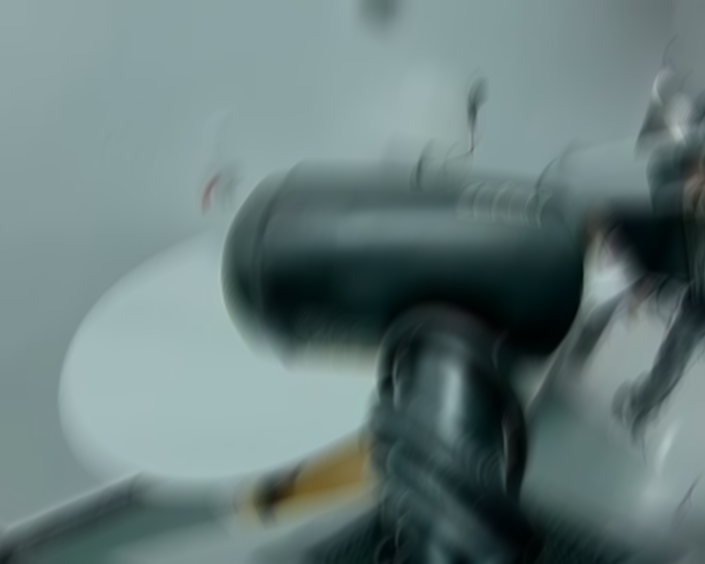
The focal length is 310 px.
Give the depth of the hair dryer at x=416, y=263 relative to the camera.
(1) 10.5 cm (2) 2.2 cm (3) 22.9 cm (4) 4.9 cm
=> (1)
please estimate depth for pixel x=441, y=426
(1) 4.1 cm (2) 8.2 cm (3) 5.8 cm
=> (2)
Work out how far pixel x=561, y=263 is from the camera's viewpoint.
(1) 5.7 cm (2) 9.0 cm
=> (2)
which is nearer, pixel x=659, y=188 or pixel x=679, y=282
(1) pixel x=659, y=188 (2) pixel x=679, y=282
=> (1)
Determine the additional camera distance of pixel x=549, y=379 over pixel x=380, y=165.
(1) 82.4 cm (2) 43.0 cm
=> (2)
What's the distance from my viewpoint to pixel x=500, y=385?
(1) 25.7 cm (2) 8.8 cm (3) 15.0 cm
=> (2)
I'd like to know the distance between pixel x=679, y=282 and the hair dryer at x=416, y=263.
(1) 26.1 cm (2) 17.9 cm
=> (2)
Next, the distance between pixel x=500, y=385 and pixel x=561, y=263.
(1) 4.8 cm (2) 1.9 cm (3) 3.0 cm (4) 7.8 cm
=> (1)
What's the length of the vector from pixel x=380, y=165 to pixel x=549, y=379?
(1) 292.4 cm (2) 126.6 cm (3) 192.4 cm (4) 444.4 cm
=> (2)
